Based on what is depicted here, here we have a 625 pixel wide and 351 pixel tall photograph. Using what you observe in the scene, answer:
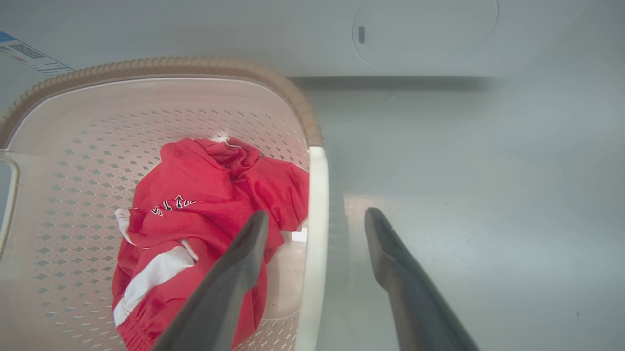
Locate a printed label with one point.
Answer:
(24, 51)

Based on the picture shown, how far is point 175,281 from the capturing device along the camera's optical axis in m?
0.156

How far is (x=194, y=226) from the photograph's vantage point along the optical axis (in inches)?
7.20

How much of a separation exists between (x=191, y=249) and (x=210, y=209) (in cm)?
3.6

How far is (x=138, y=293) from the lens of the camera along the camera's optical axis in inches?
6.05

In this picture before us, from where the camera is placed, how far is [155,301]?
6.06 inches

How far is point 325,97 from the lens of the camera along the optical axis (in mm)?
258

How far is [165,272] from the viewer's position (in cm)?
15.6

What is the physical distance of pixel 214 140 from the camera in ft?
0.715

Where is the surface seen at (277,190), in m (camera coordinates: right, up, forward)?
(-0.030, 0.003, 0.205)

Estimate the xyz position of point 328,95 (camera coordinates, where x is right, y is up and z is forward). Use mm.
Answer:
(17, 105, 258)

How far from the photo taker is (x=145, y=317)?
149 millimetres
